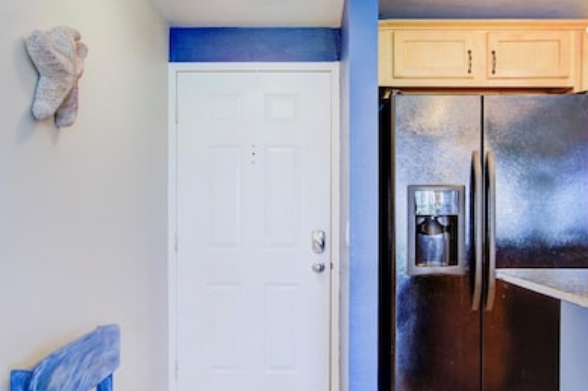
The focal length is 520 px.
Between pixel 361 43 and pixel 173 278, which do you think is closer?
pixel 361 43

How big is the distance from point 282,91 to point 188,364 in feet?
5.78

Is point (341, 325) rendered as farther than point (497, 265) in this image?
Yes

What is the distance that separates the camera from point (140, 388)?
2558mm

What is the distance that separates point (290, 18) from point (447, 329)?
189cm

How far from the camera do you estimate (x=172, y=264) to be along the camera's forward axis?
3.16 meters

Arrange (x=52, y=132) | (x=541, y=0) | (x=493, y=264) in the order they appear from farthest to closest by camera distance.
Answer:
(x=541, y=0)
(x=493, y=264)
(x=52, y=132)

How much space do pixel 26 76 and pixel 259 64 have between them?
1.79 metres

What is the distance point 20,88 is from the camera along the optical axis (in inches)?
58.4

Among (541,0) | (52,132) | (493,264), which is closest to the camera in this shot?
(52,132)

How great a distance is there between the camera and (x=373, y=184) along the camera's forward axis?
2.33 metres

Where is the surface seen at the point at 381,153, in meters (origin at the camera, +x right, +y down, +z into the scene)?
(0.43, -0.20, 2.55)

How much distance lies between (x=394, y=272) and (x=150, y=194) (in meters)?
1.37

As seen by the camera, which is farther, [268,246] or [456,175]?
[268,246]

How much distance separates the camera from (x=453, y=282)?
2.35 metres

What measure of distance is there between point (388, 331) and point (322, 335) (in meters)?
0.77

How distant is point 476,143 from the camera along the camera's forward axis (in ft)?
7.74

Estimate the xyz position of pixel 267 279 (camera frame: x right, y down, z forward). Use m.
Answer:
(-0.16, 0.52, 3.15)

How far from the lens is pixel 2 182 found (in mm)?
1397

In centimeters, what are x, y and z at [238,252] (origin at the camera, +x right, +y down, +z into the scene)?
(-34, 35, 317)

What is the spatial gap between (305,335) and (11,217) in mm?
2057

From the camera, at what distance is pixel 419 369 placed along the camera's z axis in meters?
2.36

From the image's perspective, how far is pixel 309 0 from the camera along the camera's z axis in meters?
2.72
